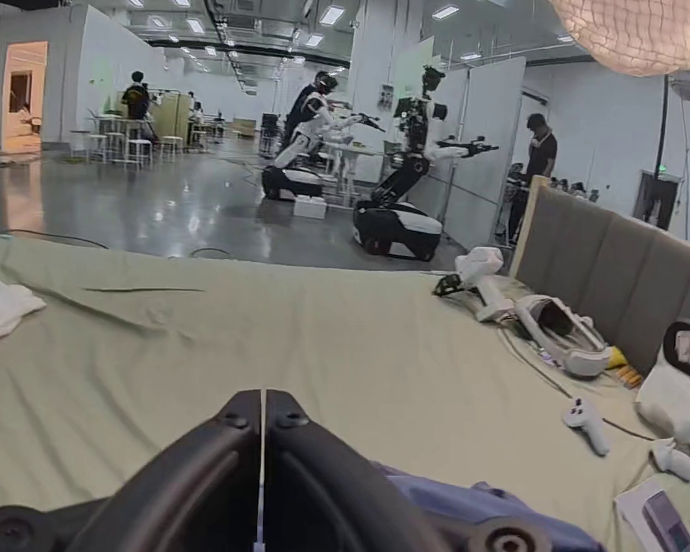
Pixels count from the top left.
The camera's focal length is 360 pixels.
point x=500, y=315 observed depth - 0.908 meters.
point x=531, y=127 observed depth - 3.626 meters.
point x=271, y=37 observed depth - 6.101 meters.
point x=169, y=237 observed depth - 2.326 meters.
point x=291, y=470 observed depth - 0.079 meters.
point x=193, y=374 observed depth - 0.505 meters.
